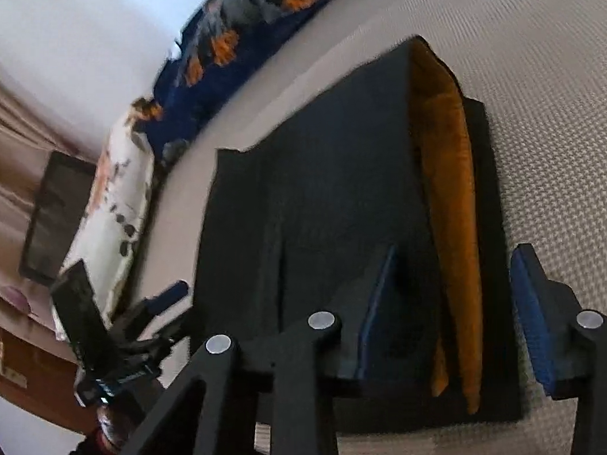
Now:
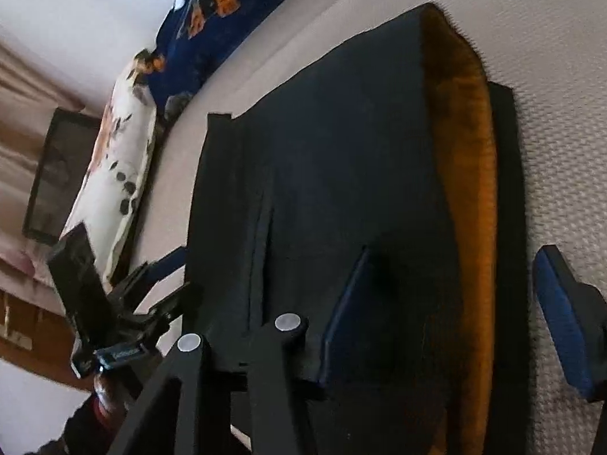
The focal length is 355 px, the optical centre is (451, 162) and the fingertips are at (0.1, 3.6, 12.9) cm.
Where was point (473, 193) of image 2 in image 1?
[456, 191]
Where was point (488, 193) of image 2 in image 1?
[468, 191]
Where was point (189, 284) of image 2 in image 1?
[194, 307]
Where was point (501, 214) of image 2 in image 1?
[479, 210]
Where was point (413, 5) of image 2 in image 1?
[400, 39]
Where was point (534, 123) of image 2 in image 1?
[504, 133]
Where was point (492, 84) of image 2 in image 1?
[467, 99]
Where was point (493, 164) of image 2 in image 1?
[471, 167]
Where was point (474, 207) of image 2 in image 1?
[457, 204]
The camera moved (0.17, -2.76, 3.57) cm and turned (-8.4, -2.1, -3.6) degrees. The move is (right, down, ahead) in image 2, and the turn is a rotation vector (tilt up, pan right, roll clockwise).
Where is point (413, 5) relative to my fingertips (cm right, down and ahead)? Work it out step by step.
Same point in image 1: (400, 39)
Lens distortion: too large to triangulate
Estimated depth ≈ 23.3 cm
Right of the camera ≈ -2.7 cm
Down from the camera ≈ -11.1 cm
Offset = (right, down, depth) - fingertips = (-2.7, -11.1, 23.3) - (0.1, 3.6, 12.9) = (-2.8, -14.7, 10.4) cm
If I closed now, would that point be between the fingertips? no
